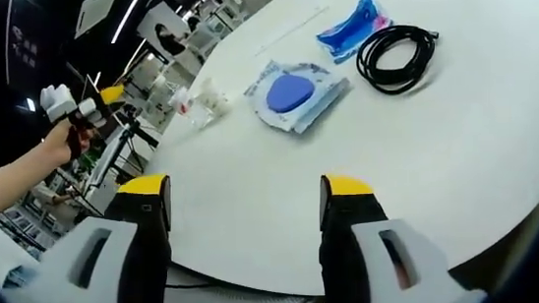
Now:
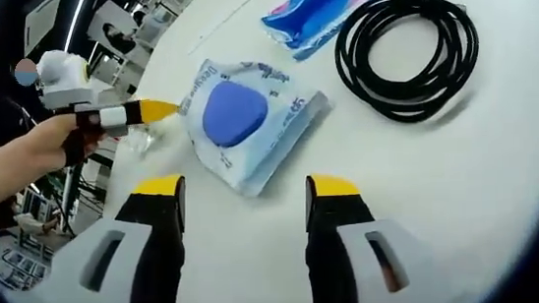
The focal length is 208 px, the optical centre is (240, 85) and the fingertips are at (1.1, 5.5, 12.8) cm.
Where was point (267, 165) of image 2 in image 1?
[311, 114]
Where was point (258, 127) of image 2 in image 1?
[307, 99]
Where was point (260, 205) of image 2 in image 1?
[302, 142]
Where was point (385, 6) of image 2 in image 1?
[388, 33]
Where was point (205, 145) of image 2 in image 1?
[267, 112]
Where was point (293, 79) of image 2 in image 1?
[332, 73]
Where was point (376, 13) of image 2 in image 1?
[383, 37]
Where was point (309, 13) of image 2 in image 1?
[347, 35]
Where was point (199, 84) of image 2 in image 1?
[264, 76]
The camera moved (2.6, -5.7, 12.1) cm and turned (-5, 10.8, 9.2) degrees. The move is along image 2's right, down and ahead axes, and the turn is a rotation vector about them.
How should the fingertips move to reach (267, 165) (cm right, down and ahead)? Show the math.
In image 1: (311, 114)
Lens distortion: small
With the camera's turn undone = (311, 114) rotated by (5, -10.8, -9.2) degrees = (271, 87)
Parallax in y = 87 - 165 = -78 px
Pixels from centre = 87 - 85 = 2 px
Depth = (focal length * move down - pixels from centre * move ahead) / parallax = (208 * (-5.7) - 2 * 12.1) / (-78) = (-1185.6 - 24.2) / (-78) = -1209.8 / (-78) = 15.5 cm
Right of the camera ≈ 2.2 cm
Down from the camera ≈ 6.3 cm
Offset = (right, down, depth) - fingertips = (2.2, 6.3, 15.5) - (1.1, 5.5, 12.8) = (1.1, 0.8, 2.7) cm
Between the fingers? no
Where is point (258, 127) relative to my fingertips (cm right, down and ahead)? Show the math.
In image 1: (307, 99)
Lens distortion: small
With the camera's turn undone = (307, 99) rotated by (5, -10.8, -9.2) degrees = (266, 73)
Parallax in y = 73 - 127 = -54 px
Pixels from centre = 73 - 85 = -12 px
Depth = (focal length * move down - pixels from centre * move ahead) / parallax = (208 * (-5.7) - (-12) * 12.1) / (-54) = (-1185.6 - (-145.2)) / (-54) = -1040.4 / (-54) = 19.3 cm
Right of the camera = (x - centre x) * depth / focal length = (258 - 240) * 19.3 / 208 = 1.7 cm
Down from the camera = (y - centre y) * depth / focal length = (127 - 85) * 19.3 / 208 = 3.9 cm
Offset = (right, down, depth) - fingertips = (1.7, 3.9, 19.3) - (1.1, 5.5, 12.8) = (0.6, -1.6, 6.5) cm
Between the fingers? no
